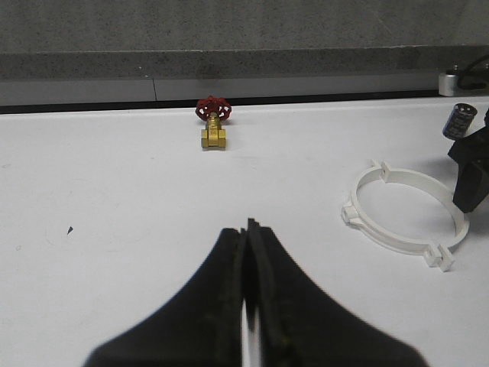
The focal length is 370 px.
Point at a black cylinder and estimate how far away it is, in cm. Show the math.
Location: (464, 112)
Edges: (451, 138), (468, 104)
Span in pixels = √((468 − 451)² + (138 − 104)²) = 38 px
True span ≈ 5.2 cm
Distance from the camera = focal length × true span / span in pixels = 370 × 5.2 / 38 = 50.6 cm
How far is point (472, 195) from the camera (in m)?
0.383
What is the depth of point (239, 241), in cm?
10.9
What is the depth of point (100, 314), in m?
0.347
